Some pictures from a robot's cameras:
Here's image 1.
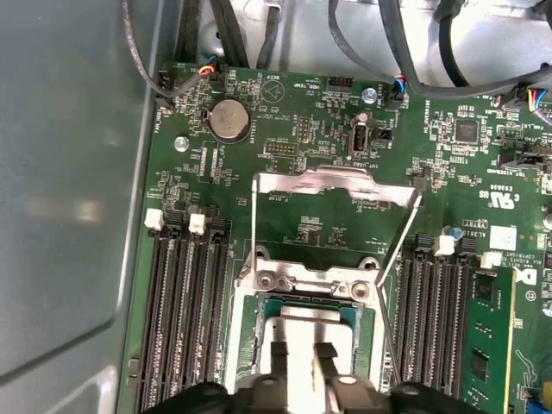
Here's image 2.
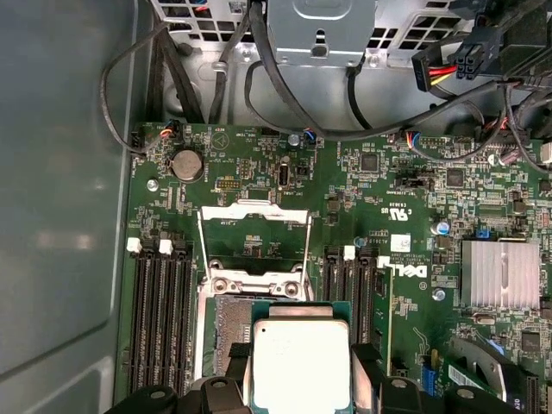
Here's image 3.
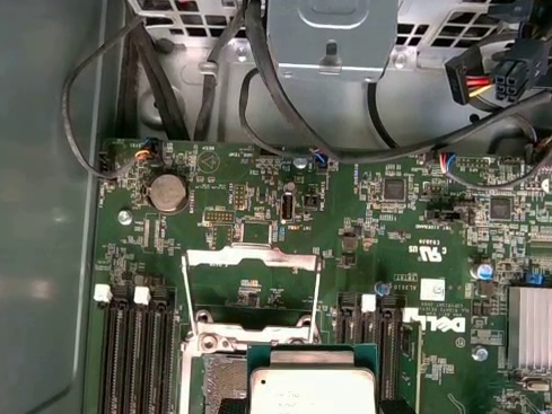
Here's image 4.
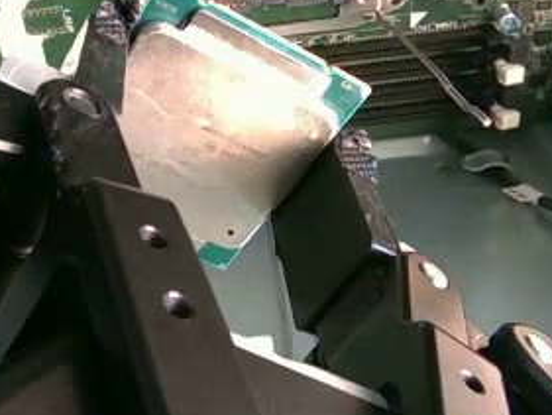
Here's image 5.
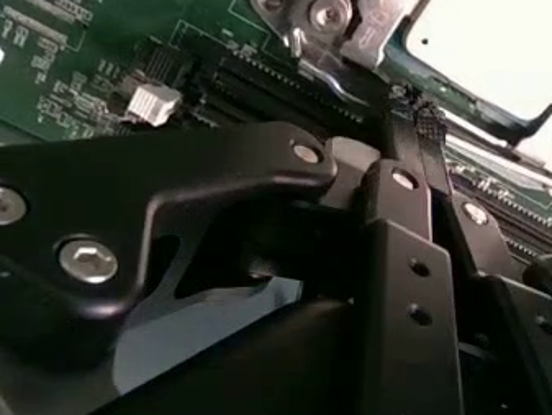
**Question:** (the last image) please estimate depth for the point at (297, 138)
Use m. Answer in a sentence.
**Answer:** Its depth is about 0.115 meters.

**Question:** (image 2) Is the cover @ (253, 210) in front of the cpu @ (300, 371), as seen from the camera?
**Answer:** No

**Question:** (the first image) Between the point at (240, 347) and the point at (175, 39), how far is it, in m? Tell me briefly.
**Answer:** roughly 0.172 meters

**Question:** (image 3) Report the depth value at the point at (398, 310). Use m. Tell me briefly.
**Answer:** Close to 0.225 meters.

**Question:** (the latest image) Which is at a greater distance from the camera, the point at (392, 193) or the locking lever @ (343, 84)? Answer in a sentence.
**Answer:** I think the locking lever @ (343, 84).

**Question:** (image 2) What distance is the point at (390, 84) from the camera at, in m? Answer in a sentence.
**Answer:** That's 0.248 meters.

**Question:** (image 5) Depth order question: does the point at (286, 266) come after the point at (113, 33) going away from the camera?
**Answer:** No

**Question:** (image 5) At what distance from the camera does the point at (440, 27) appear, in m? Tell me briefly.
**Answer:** 0.136 meters or so.

